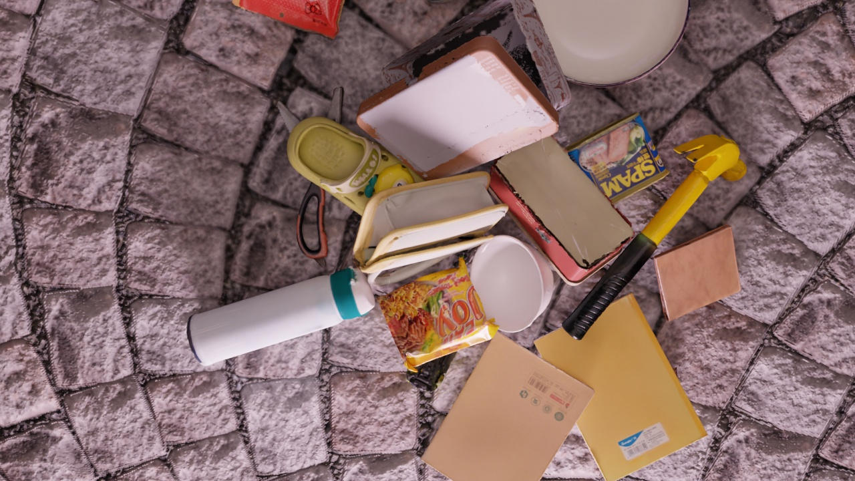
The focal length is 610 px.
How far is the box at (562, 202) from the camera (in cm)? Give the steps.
Edges: (514, 151), (607, 264)
Actual span parallel to the image plane ≈ 16.8 cm
Span in pixels = √((607 - 514)² + (264 - 151)²) = 146 px
Distance = focal length · actual span / span in pixels = 610 · 16.8 / 146 = 70.2 cm
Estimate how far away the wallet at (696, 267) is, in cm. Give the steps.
Edges: (658, 287), (736, 254)
Actual span parallel to the image plane ≈ 10.6 cm
Span in pixels = √((736 - 658)² + (287 - 254)²) = 85 px
Distance = focal length · actual span / span in pixels = 610 · 10.6 / 85 = 76.1 cm
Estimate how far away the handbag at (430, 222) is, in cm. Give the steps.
Edges: (361, 270), (505, 205)
Actual span parallel to the image plane ≈ 18.6 cm
Span in pixels = √((505 - 361)² + (270 - 205)²) = 158 px
Distance = focal length · actual span / span in pixels = 610 · 18.6 / 158 = 71.8 cm
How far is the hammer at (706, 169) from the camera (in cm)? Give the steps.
Edges: (738, 147), (562, 324)
Actual span parallel to the image plane ≈ 30.5 cm
Span in pixels = √((738 - 562)² + (324 - 147)²) = 250 px
Distance = focal length · actual span / span in pixels = 610 · 30.5 / 250 = 74.4 cm
